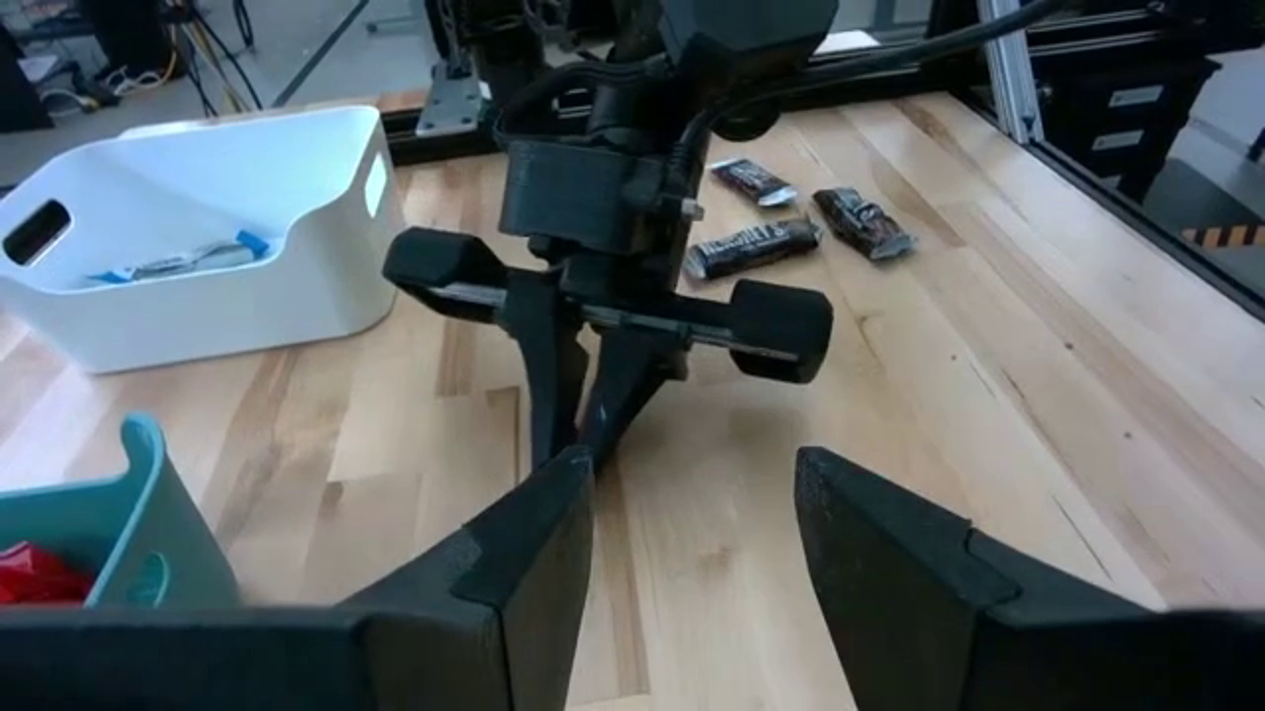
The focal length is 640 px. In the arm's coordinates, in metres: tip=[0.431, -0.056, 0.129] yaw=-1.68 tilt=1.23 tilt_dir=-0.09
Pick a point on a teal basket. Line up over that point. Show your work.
Teal basket: at (143, 502)
Where the gripper would land: below the picture
Error right in the picture ≈ -0.157 m
Error up in the picture ≈ 0.042 m
Picture right, in the arm's axes = (cos(yaw), sin(yaw)) = (cos(-1.68), sin(-1.68)) = (-0.109, -0.994)
Picture up, in the arm's axes = (-sin(yaw), cos(yaw)) = (0.994, -0.109)
Move = error right * picture right + error up * picture up = -0.157 * (-0.109, -0.994) + 0.042 * (0.994, -0.109) = (0.059, 0.151) m
Goal = tip + move = (0.431, -0.056) + (0.059, 0.151) = (0.490, 0.095) m
Length of the move = sqrt(0.059^2 + 0.151^2) = 0.162 m
Already lined up (within 0.02 m)? 0.162 >= 0.02, so no
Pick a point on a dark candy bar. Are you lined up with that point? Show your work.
Dark candy bar: at (858, 220)
Where the gripper would land: below the picture
Error right in the picture ≈ 0.113 m
Error up in the picture ≈ 0.274 m
Picture right, in the arm's axes = (cos(yaw), sin(yaw)) = (cos(-1.68), sin(-1.68)) = (-0.109, -0.994)
Picture up, in the arm's axes = (-sin(yaw), cos(yaw)) = (0.994, -0.109)
Move = error right * picture right + error up * picture up = 0.113 * (-0.109, -0.994) + 0.274 * (0.994, -0.109) = (0.260, -0.142) m
Goal = tip + move = (0.431, -0.056) + (0.260, -0.142) = (0.691, -0.198) m
Length of the move = sqrt(0.260^2 + (-0.142)^2) = 0.296 m
Lined up (within 0.02 m)? 0.296 >= 0.02, so no
